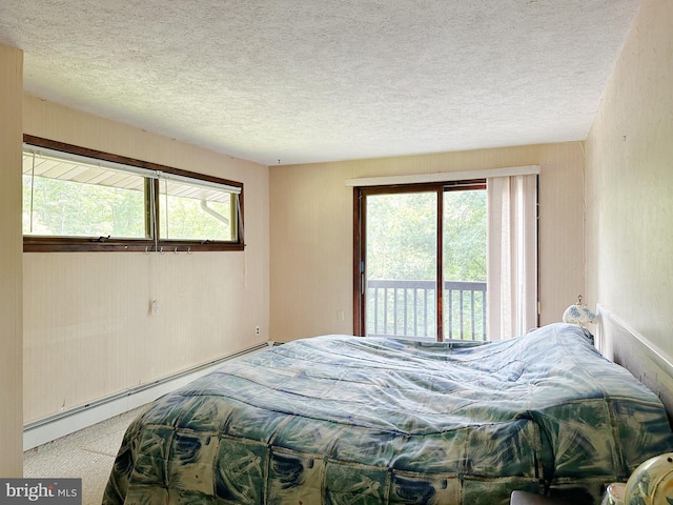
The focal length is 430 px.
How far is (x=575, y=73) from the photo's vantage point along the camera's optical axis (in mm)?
2564

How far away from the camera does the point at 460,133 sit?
3877mm

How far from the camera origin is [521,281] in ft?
14.4

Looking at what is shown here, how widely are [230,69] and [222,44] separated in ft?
1.03

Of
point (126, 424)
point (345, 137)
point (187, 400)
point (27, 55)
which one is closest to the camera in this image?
point (187, 400)

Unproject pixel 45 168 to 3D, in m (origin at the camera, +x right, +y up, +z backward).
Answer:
(-2.04, 0.59, -3.06)

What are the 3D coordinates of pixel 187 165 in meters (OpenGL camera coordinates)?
(-1.47, 0.86, -4.29)

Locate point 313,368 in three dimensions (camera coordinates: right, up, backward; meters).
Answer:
(-0.13, -0.65, -2.44)

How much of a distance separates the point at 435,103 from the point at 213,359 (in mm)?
3319

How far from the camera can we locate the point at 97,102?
10.1 ft

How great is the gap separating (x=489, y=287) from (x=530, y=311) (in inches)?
17.6

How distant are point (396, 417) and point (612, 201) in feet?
6.29

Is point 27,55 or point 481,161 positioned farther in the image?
point 481,161

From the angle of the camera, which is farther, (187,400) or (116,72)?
(116,72)

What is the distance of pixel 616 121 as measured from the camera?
247cm

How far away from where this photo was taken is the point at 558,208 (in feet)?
14.0

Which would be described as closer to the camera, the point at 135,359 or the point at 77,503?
the point at 77,503

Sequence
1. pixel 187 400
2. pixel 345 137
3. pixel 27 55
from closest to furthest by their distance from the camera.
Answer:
pixel 187 400 → pixel 27 55 → pixel 345 137

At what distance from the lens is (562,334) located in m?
2.37

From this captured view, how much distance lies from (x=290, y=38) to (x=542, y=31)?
3.94 feet

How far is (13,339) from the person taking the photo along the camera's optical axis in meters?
2.28

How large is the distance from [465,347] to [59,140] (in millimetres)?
3198

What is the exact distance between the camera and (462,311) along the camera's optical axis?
4773mm
